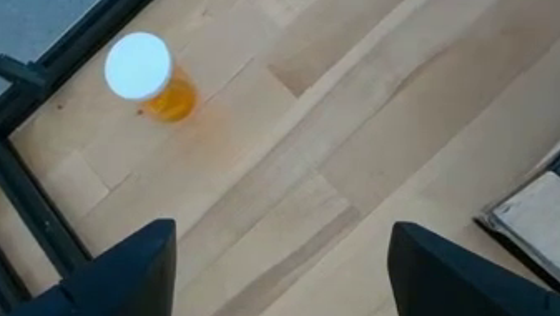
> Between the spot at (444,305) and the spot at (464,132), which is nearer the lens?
The spot at (444,305)
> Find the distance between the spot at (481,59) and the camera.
0.373 m
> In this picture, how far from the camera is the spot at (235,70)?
0.402 m
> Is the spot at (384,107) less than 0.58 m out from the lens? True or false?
True
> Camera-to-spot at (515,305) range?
0.072 m
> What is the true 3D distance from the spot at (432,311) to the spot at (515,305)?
0.019 m
